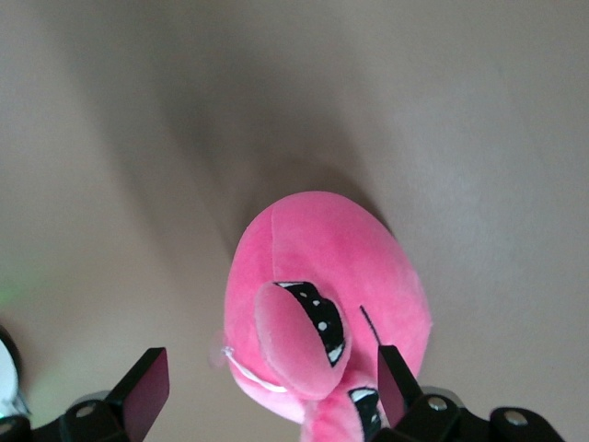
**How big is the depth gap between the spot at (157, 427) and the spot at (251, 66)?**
Approx. 4.5 inches.

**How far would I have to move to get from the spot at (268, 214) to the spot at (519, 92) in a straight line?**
Approx. 8.8 inches.

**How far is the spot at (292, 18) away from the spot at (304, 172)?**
Approx. 5.3 inches.

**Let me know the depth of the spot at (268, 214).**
Approx. 10.3 inches.

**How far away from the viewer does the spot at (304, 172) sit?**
Approx. 13.2 inches.

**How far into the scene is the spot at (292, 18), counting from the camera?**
Approx. 12.2 inches.

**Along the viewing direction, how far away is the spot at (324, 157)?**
Approx. 12.9 inches.

